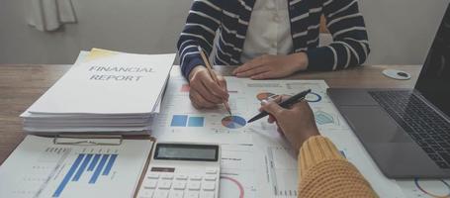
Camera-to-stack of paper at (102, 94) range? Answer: roughly 89.5 cm
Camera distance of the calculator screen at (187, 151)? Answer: roughly 78.8 cm
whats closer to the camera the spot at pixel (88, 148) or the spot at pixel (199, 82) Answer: the spot at pixel (88, 148)
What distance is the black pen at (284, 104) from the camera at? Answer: roughly 89.2 cm
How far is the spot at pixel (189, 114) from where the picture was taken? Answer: roughly 92.8 cm
